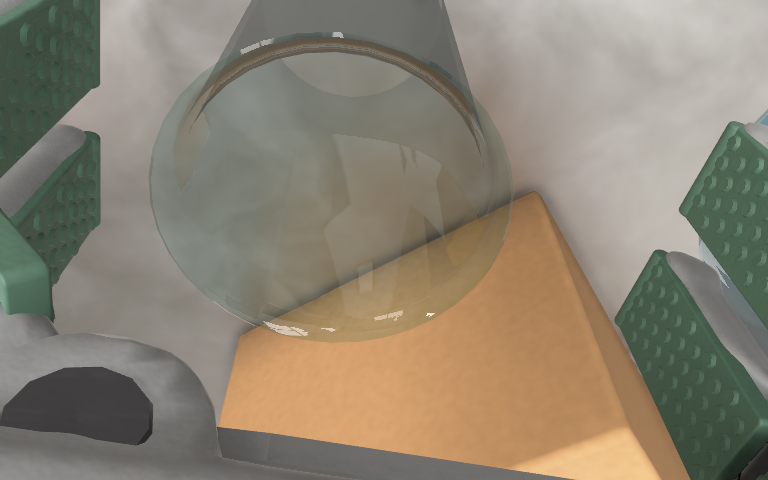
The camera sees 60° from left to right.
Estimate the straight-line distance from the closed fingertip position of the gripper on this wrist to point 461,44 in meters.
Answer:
0.196

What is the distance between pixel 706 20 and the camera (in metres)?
0.300

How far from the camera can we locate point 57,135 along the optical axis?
0.383ft

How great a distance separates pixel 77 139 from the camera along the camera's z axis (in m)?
0.118

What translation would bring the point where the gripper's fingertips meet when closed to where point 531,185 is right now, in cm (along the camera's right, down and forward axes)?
(7.5, -1.6, 22.1)

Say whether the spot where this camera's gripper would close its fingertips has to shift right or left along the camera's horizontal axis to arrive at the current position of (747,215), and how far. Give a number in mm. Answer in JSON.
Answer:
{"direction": "right", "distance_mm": 59}

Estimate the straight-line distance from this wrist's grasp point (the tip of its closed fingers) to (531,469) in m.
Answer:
0.146

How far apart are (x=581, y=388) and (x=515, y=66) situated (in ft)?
0.503

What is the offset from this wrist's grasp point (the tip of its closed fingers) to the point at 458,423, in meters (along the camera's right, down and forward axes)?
(0.026, 0.086, 0.133)

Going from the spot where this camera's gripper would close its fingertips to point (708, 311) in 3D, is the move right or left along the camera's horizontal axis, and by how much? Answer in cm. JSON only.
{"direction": "right", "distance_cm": 5.7}

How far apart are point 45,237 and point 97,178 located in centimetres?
2.3

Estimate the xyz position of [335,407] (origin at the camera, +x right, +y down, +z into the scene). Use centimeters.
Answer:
(-2.3, 7.8, 30.8)

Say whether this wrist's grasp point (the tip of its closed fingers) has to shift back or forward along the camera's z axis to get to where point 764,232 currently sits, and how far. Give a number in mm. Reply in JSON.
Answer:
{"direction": "back", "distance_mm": 20}

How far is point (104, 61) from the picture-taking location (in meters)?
0.309

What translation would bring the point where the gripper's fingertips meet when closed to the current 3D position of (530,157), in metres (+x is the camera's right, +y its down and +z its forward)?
(0.072, -0.029, 0.211)

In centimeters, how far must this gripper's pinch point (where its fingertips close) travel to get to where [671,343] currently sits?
6.2

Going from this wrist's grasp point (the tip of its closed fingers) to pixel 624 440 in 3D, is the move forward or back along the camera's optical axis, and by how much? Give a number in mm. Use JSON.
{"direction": "forward", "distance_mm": 93}

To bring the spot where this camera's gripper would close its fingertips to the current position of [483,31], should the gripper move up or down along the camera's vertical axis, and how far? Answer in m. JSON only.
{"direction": "up", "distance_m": 0.082}

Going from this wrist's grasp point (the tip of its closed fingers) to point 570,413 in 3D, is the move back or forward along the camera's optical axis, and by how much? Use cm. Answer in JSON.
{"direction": "forward", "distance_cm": 10.8}
